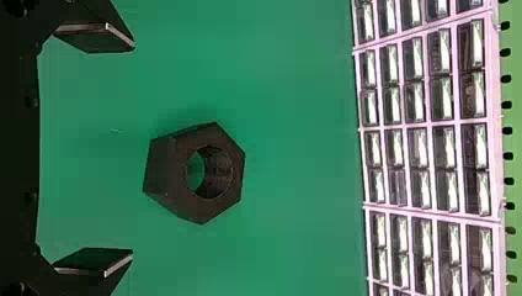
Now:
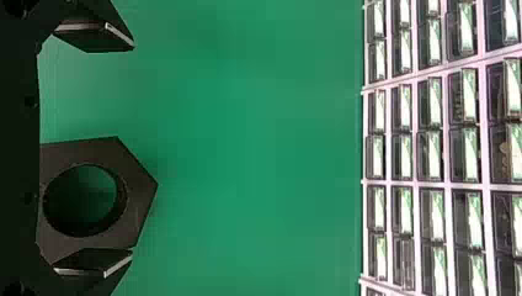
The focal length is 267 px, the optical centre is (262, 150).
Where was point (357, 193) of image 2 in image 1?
[356, 139]
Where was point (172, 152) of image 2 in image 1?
[233, 126]
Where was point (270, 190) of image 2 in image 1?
[300, 146]
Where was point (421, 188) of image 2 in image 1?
[409, 128]
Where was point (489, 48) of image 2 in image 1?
[459, 10]
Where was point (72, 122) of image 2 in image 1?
[164, 114]
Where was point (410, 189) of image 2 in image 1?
[400, 130]
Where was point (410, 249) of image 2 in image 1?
[402, 177]
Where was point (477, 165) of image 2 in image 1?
[451, 106]
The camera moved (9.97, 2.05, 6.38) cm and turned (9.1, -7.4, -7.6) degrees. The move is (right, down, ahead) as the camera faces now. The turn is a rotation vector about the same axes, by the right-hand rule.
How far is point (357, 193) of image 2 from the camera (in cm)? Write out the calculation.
Match in image 1: (356, 139)
Lens distortion: small
With the camera's turn undone = (356, 139) rotated by (-9.1, 7.4, 7.6) degrees = (396, 198)
Shift in x = 396 - 357 = 39 px
Pixels from centre = 396 - 262 = 134 px
Depth = (focal length * move right - pixels from centre * move ahead) / shift = (267 * 9.97 - 134 * 6.38) / 39 = (2661.99 - 854.92) / 39 = 1807.07 / 39 = 46.3 cm
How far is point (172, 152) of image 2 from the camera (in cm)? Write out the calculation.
Match in image 1: (233, 126)
Lens distortion: small
With the camera's turn undone = (233, 126) rotated by (-9.1, 7.4, 7.6) degrees = (268, 167)
Shift in x = 268 - 172 = 96 px
Pixels from centre = 268 - 262 = 6 px
Depth = (focal length * move right - pixels from centre * move ahead) / shift = (267 * 9.97 - 6 * 6.38) / 96 = (2661.99 - 38.28) / 96 = 2623.71 / 96 = 27.3 cm
